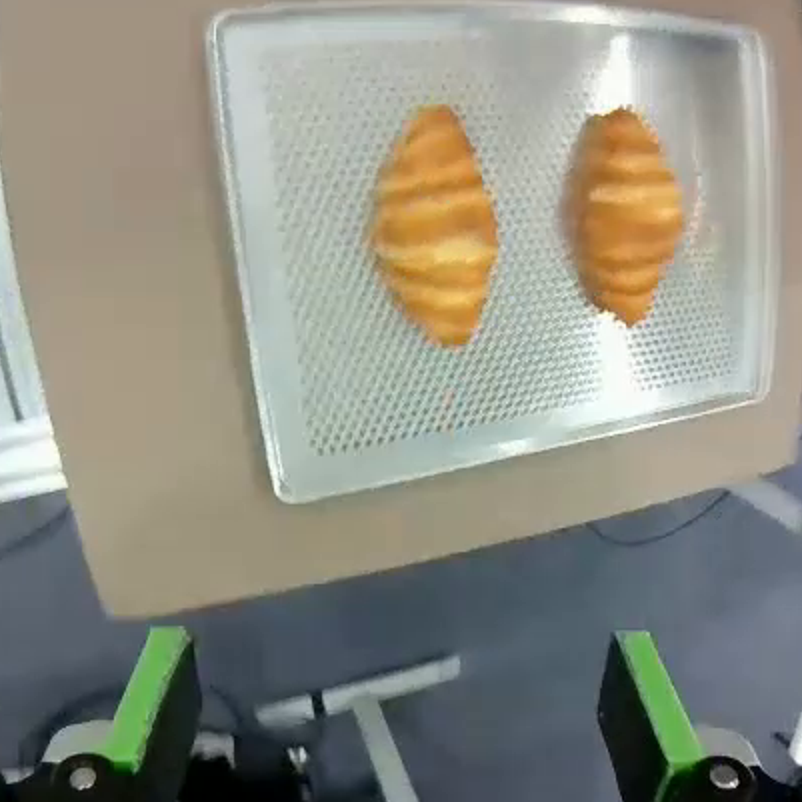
What gripper opening do I need for the croissants in centimeters? Leave out the unit. 7.3
What distance separates the croissants seen at (435, 221) from the tray seen at (301, 247) in centimeters? Leave out the unit. 8.4
The length of the croissants is what in centimeters? Leave out the unit. 14.5
Please report the distance between the lens and the croissants. (in centimeters) Leave out the unit. 39.2
